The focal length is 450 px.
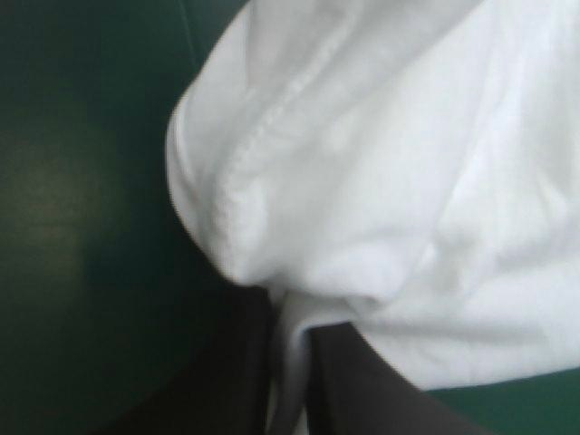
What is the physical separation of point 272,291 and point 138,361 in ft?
0.128

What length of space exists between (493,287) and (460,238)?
1.5 cm

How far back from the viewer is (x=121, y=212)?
100 mm

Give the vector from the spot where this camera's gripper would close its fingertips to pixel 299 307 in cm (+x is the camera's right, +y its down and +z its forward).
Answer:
(0.1, -0.8, -2.5)

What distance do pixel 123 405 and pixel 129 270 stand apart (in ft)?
0.122

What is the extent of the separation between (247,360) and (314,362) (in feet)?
0.042

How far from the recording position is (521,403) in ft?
0.401

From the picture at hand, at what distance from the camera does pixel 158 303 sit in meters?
0.106

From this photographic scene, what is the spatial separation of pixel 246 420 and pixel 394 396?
2.3 cm

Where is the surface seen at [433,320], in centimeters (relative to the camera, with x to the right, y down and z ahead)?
(3.7, 3.1, 11.2)

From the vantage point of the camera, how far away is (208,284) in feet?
0.353

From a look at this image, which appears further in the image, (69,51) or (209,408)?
(69,51)

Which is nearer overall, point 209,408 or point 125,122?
point 209,408

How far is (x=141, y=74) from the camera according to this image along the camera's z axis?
9.6 cm

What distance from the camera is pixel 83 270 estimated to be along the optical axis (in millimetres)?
102

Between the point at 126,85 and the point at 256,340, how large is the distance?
5.9 cm

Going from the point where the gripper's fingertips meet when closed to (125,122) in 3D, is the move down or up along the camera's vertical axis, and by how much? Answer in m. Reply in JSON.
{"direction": "up", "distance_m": 0.047}

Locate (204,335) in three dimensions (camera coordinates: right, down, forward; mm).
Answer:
(-20, 35, 111)

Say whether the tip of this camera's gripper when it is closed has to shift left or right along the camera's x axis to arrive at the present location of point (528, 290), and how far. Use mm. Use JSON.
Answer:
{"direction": "right", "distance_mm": 61}

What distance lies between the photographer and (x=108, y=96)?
0.315 feet

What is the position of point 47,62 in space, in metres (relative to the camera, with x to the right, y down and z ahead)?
(-0.049, -0.028, 0.094)

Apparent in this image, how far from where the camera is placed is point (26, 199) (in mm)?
99

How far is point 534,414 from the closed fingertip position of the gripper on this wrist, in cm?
7.2

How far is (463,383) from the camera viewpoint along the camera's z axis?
0.388ft

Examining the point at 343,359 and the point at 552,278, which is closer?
the point at 343,359
